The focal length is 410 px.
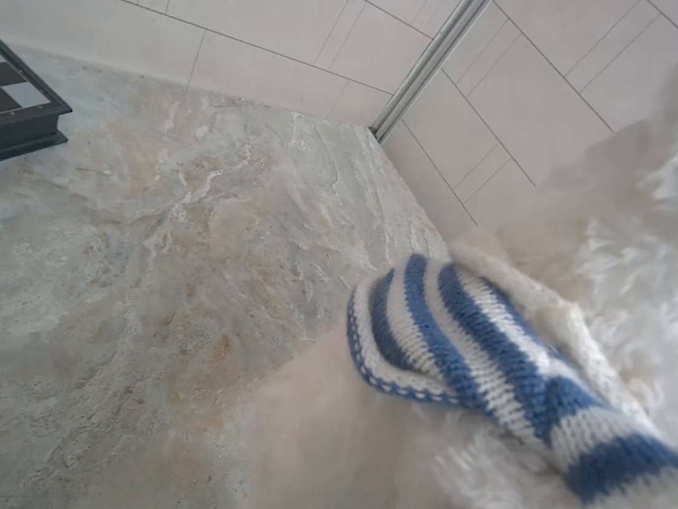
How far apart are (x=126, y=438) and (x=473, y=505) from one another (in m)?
0.302

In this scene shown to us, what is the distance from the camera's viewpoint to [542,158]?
0.778m

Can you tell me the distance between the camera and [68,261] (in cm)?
35.8

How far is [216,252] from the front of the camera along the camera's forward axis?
467 mm

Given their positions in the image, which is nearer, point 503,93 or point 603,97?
point 603,97

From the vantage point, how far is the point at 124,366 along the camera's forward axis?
0.332 metres

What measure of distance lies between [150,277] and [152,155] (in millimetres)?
172

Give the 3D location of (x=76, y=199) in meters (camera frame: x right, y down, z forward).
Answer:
(-0.259, -0.049, 0.400)

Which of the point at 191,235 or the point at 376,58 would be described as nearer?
the point at 191,235

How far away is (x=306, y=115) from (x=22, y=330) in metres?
0.604

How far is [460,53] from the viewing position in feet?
2.849

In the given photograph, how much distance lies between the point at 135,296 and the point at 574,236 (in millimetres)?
370

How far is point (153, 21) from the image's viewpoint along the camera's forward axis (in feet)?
1.852

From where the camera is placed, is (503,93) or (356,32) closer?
(356,32)

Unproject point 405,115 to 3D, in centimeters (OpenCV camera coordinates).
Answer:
(14.3, -28.3, 95.8)

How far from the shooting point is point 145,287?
387 mm

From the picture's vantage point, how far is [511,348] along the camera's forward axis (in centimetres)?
9.0

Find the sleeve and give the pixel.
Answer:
(452, 337)
